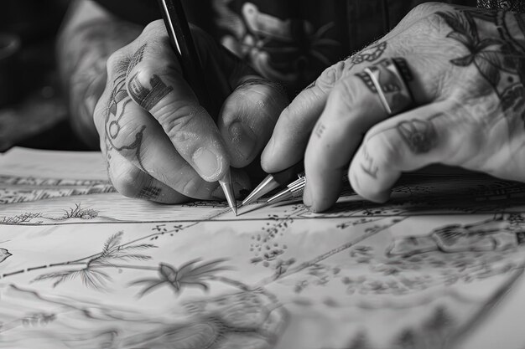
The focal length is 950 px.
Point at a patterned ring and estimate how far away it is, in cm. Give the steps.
Pixel: (390, 84)
Opposite edges: (379, 61), (403, 110)
Apparent size = √((403 − 379)² + (110 − 61)²) = 55 px
True size ≈ 2.3 cm
Distance from the camera = focal length × true size / apparent size = 950 × 2.3 / 55 = 39.7 cm
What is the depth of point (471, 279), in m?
0.353
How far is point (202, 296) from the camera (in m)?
0.371
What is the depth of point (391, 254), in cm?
38.1
